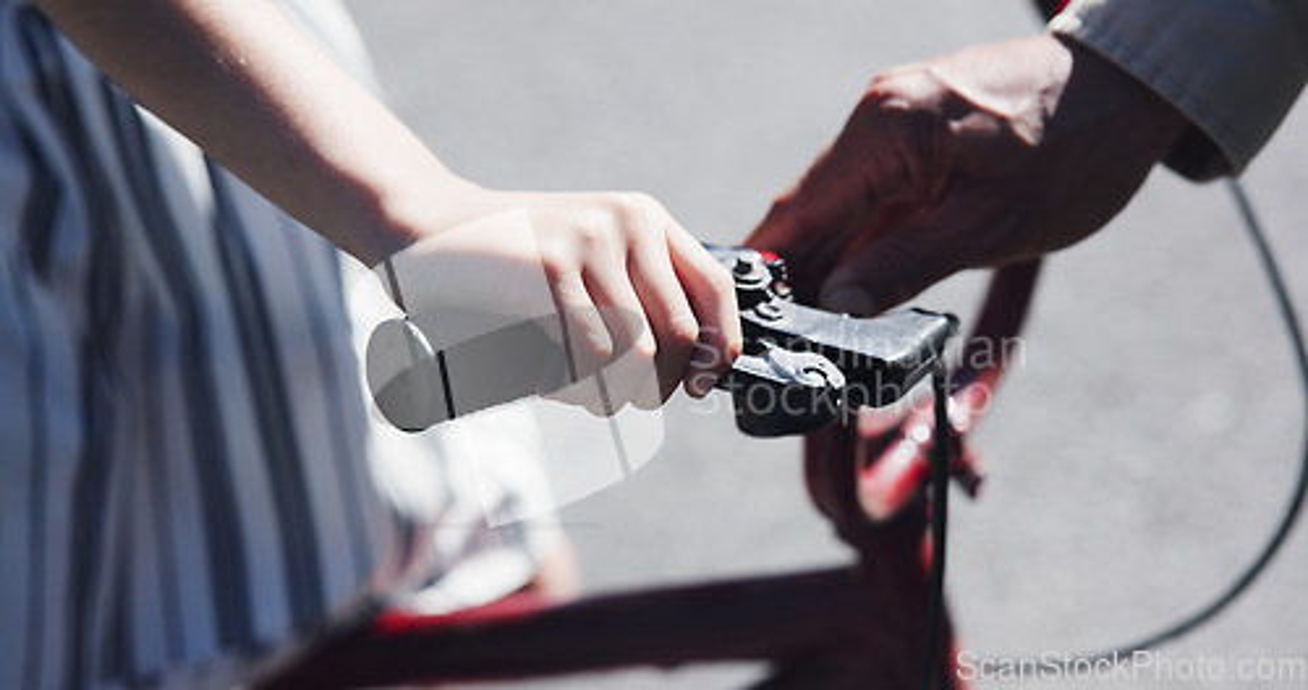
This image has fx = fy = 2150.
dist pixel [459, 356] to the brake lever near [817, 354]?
5 in
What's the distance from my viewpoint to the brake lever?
28 in
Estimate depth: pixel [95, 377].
40 in
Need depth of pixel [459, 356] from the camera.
27 in
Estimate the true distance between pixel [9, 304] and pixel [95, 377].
3 in
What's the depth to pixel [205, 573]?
42 in
